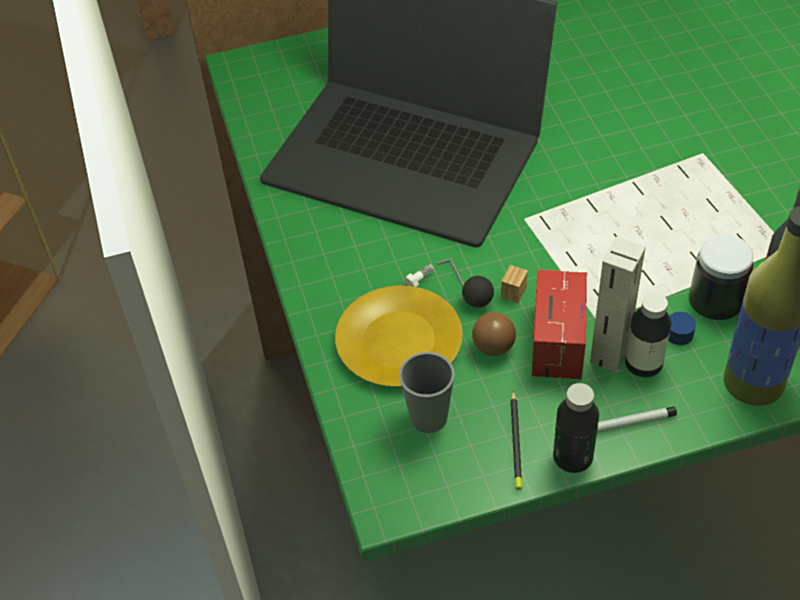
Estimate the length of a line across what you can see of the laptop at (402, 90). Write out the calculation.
Physical size: about 35.3 cm
Endpoints: (328, 68), (539, 132)
Size in pixels = sqrt((539 - 328)^2 + (132 - 68)^2) = 220 px
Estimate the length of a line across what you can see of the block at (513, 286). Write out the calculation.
Physical size: about 4.6 cm
Endpoints: (509, 300), (519, 268)
Size in pixels = sqrt((519 - 509)^2 + (300 - 268)^2) = 34 px
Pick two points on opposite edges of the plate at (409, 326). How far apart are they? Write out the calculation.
Physical size: about 16.3 cm
Endpoints: (342, 358), (452, 307)
Size in pixels = sqrt((452 - 342)^2 + (358 - 307)^2) = 121 px
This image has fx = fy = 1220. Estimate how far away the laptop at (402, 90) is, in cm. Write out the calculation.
Distance = focal length * physical size / size in pixels = 1220 * 35.3 / 220 = 195.8 cm
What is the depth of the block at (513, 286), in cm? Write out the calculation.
Distance = focal length * physical size / size in pixels = 1220 * 4.6 / 34 = 165.1 cm
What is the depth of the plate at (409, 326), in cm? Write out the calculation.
Distance = focal length * physical size / size in pixels = 1220 * 16.3 / 121 = 164.3 cm
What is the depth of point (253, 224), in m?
2.318
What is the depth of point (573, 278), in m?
1.558
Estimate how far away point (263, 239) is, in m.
1.730
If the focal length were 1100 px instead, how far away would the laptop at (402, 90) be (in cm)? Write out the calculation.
Distance = focal length * physical size / size in pixels = 1100 * 35.3 / 220 = 176.5 cm
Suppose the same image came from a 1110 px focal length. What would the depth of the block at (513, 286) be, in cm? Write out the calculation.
Distance = focal length * physical size / size in pixels = 1110 * 4.6 / 34 = 150.2 cm
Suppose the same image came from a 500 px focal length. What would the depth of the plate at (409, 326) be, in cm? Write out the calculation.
Distance = focal length * physical size / size in pixels = 500 * 16.3 / 121 = 67.4 cm
